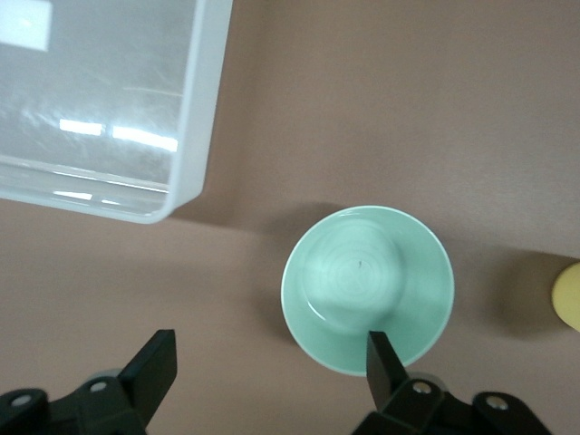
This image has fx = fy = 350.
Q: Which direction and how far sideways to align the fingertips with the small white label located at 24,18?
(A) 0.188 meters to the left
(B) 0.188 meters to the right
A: A
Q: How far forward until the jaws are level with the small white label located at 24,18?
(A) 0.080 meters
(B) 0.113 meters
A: B
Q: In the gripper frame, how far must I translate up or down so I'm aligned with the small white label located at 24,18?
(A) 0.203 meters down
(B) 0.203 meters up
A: B
